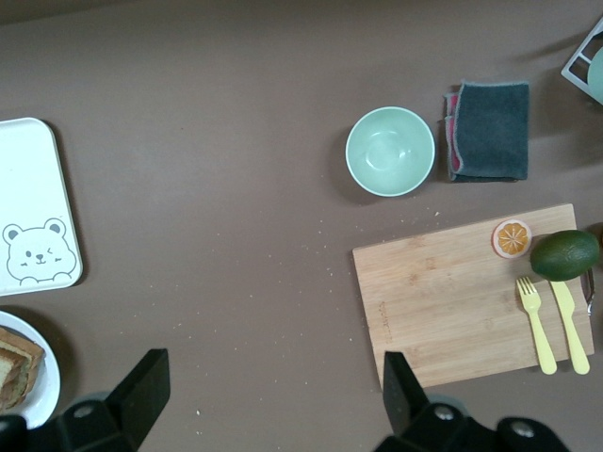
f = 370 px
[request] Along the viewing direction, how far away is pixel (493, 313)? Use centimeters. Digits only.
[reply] 54.9
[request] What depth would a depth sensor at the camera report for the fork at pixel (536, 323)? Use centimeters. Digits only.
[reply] 54.4
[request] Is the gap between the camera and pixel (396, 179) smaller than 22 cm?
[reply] No
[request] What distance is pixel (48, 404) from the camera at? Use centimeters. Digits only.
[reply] 58.3
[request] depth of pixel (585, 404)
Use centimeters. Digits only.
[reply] 57.0
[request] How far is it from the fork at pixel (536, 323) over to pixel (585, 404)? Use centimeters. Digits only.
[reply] 16.6
